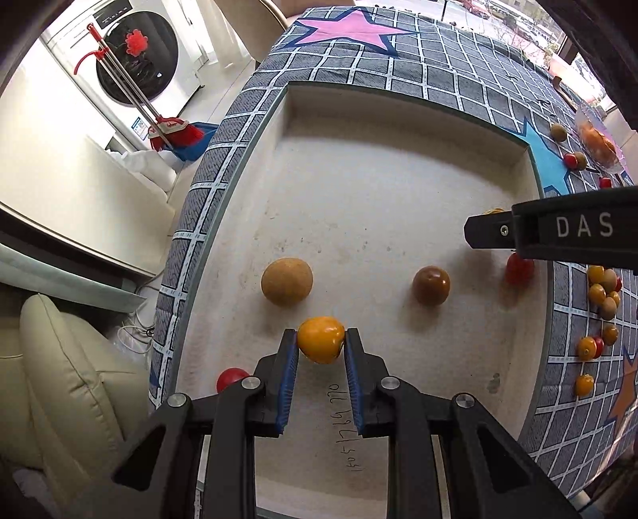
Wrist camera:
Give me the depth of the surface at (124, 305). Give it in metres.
0.670 metres or so.
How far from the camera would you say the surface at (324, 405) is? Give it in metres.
Estimated at 0.129 metres.
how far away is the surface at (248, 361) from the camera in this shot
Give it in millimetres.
Somewhere near 138 millimetres.
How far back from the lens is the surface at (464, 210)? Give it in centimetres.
The surface at (464, 210) sits about 15.3 centimetres away.
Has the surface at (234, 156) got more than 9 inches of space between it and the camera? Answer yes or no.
no
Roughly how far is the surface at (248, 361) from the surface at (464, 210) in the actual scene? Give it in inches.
The distance is about 7.0 inches.
